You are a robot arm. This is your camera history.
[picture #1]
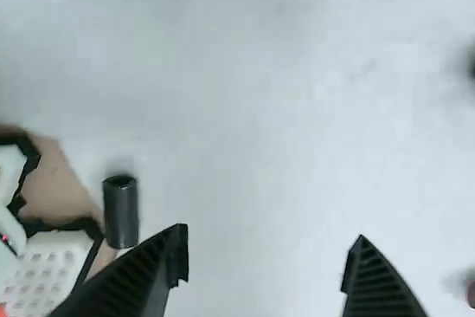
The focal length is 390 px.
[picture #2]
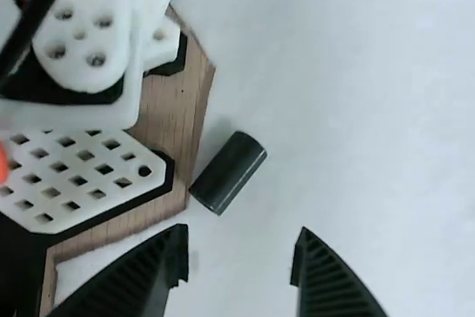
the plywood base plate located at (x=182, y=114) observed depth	177 mm
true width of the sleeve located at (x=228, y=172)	18 mm
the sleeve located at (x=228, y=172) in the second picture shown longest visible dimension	35 mm
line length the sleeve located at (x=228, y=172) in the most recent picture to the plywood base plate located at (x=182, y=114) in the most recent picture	37 mm
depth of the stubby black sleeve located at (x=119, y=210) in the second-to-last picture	191 mm
